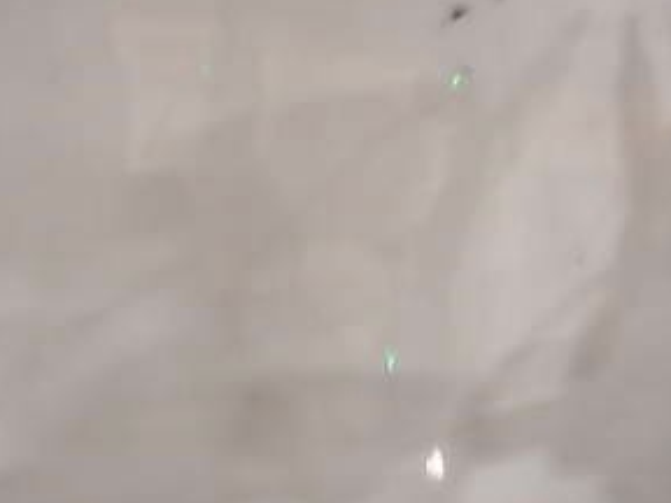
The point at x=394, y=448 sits 35.1 centimetres from the camera.
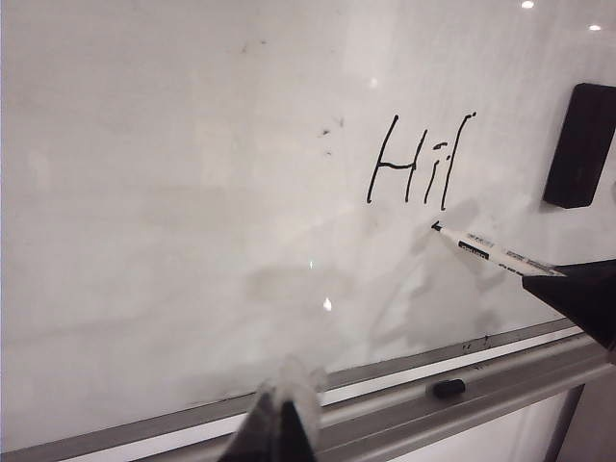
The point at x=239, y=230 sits 31.7 centimetres from the camera.
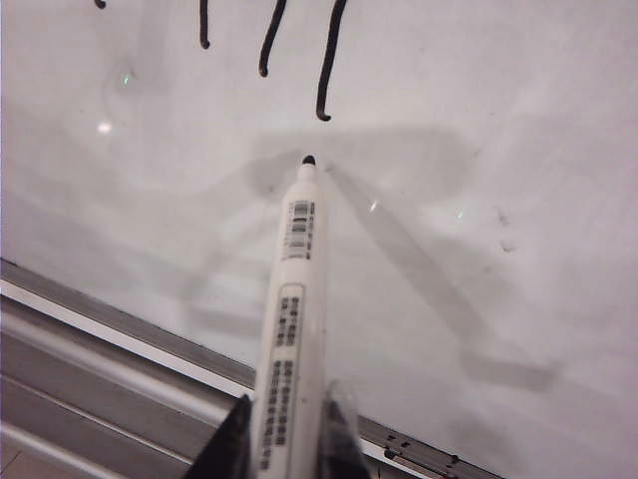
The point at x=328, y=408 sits 9.7 centimetres from the camera.
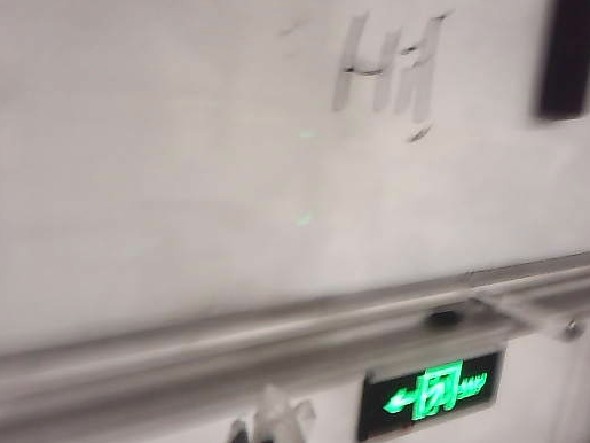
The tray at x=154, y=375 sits 41.1 centimetres from the camera.
